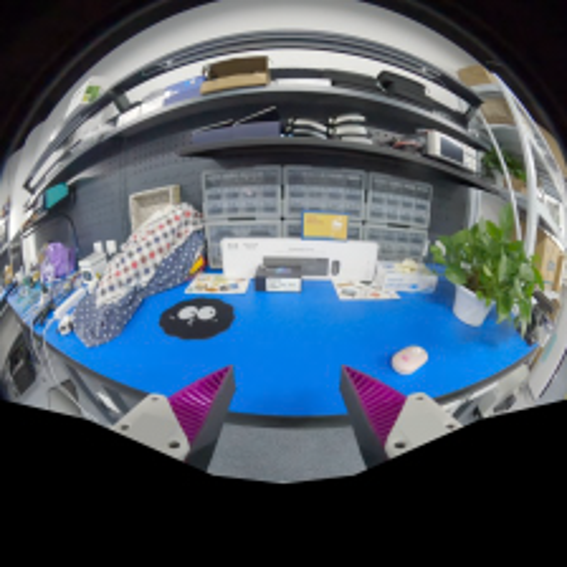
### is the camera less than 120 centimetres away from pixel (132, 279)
Yes

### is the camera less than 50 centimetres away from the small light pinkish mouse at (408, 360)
Yes

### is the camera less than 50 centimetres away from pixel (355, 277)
No

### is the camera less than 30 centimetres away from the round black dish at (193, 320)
No

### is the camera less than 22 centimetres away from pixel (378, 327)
No

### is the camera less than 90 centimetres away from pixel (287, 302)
Yes

